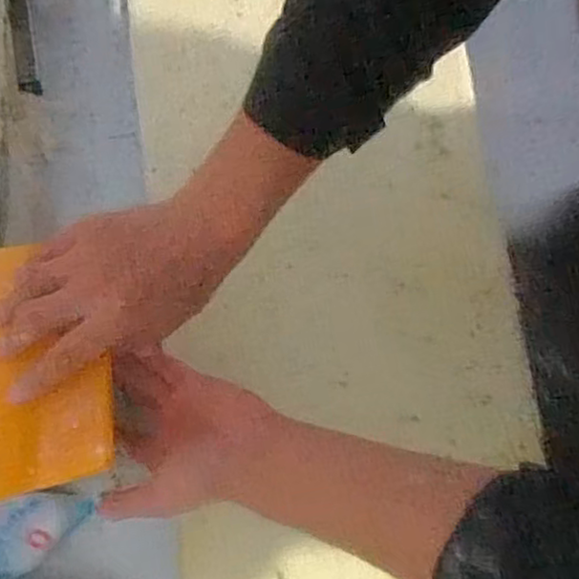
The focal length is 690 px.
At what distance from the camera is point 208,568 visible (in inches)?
23.15

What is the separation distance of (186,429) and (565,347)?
36.5 cm

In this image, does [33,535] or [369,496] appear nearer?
[369,496]

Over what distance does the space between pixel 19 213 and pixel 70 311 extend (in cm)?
24.7

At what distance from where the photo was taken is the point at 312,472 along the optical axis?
433mm

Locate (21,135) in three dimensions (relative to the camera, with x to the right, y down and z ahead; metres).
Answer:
(-0.261, -0.151, 0.651)

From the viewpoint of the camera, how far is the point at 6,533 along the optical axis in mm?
523

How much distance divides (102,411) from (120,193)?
29.9 centimetres

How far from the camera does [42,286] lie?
0.44 meters

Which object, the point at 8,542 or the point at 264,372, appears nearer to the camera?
the point at 8,542

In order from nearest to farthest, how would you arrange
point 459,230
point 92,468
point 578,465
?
point 92,468, point 578,465, point 459,230

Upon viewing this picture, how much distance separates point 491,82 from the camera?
0.73 m

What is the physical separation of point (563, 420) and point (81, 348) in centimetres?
42.9

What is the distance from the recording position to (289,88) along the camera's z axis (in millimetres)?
441

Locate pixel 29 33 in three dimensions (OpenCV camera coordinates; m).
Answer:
(-0.261, -0.257, 0.672)

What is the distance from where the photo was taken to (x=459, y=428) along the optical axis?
2.090ft

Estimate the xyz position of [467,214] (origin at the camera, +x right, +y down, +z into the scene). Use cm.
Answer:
(16.6, -7.1, 69.3)

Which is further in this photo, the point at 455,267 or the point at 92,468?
the point at 455,267

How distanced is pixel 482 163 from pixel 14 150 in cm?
45.1

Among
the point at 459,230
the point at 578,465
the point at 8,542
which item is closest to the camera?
the point at 8,542

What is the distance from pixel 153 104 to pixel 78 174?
100mm

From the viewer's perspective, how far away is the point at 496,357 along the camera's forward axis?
0.66 metres

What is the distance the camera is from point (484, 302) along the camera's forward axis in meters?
0.67
